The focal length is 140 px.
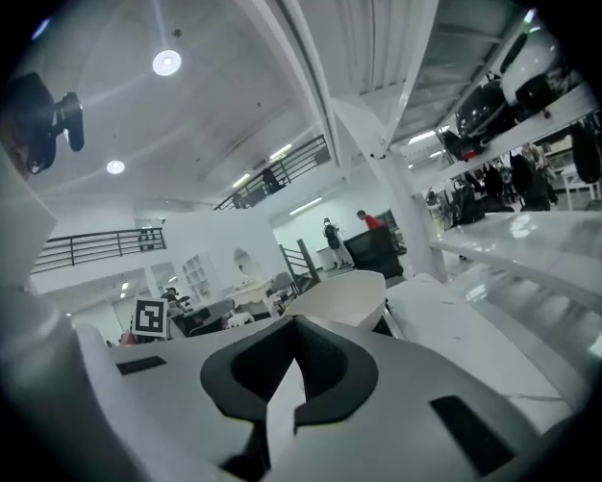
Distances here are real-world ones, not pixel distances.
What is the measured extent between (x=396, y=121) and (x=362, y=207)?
13.252ft

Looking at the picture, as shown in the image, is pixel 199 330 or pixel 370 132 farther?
pixel 370 132

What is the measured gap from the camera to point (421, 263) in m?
1.076

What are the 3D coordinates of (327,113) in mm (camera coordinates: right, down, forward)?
(367, -1795, 1638)

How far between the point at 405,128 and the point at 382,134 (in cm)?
31.2

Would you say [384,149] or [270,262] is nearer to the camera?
[384,149]

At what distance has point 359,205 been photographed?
445.6cm

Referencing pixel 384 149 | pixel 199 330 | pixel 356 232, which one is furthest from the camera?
pixel 356 232

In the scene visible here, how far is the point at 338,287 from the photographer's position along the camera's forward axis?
0.498 meters

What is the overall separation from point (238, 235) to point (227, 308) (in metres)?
2.568

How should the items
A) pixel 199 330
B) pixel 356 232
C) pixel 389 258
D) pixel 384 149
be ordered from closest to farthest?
pixel 199 330
pixel 384 149
pixel 389 258
pixel 356 232

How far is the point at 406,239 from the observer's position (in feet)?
3.925

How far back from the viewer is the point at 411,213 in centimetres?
103.4

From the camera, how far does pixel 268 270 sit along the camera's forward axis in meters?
2.530

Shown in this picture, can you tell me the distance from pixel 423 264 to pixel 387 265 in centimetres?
41.8

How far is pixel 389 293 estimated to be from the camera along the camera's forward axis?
0.543m

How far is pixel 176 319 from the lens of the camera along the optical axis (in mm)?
197

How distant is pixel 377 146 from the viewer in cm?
105.3

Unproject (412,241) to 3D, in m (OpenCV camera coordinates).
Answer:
(0.968, 0.007, 1.088)

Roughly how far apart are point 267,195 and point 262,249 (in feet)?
7.636

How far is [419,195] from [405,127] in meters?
0.549

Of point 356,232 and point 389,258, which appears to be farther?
point 356,232

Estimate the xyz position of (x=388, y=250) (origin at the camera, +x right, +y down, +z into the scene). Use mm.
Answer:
(918, 101, 1399)
